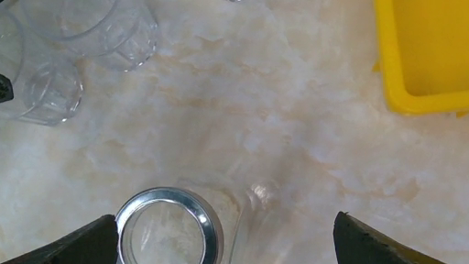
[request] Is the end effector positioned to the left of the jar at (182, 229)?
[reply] no
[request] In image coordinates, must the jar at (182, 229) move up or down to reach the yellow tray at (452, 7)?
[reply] up
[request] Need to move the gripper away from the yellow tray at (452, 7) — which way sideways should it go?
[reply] left
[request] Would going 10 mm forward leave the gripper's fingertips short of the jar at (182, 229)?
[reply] yes
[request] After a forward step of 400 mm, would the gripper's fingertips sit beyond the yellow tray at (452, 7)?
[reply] yes
